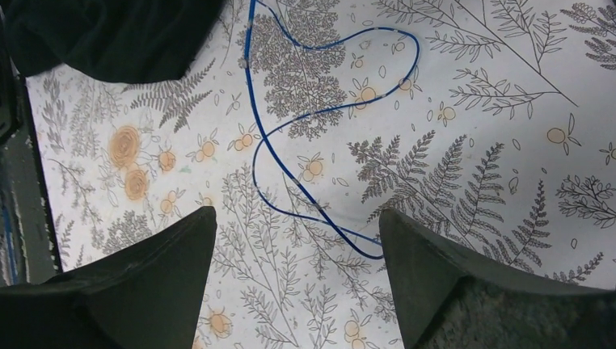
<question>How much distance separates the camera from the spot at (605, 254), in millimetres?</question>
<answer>Maybe 175 millimetres.</answer>
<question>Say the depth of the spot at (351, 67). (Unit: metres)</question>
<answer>It's roughly 0.243 metres from the lens.</answer>
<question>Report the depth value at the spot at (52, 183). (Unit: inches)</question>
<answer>Somewhere near 13.9 inches.</answer>
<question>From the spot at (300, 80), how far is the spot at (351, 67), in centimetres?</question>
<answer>They're about 3.9 centimetres apart.</answer>
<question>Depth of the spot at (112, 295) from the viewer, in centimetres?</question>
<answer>Around 6.8 centimetres.</answer>
